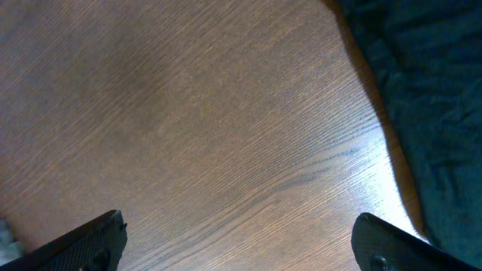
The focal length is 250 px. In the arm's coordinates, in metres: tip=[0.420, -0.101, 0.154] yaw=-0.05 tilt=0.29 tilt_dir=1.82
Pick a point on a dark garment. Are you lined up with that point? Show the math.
Dark garment: pixel (419, 36)
Where the gripper would land: (253, 143)
Gap right in the picture ≈ 0.137 m
Gap up in the picture ≈ 0.099 m
Picture right, in the arm's axes = (cos(yaw), sin(yaw)) = (cos(-0.05), sin(-0.05)) = (0.999, -0.050)
Picture up, in the arm's axes = (-sin(yaw), cos(yaw)) = (0.050, 0.999)
Move = gap right × picture right + gap up × picture up = 0.137 × (0.999, -0.050) + 0.099 × (0.050, 0.999) = (0.142, 0.092) m
New position = tip + move = (0.420, -0.101) + (0.142, 0.092) = (0.562, -0.009) m
Length of the move = √(0.142² + 0.092²) = 0.169 m
Lined up (within 0.02 m)? 0.169 ≥ 0.02, so no
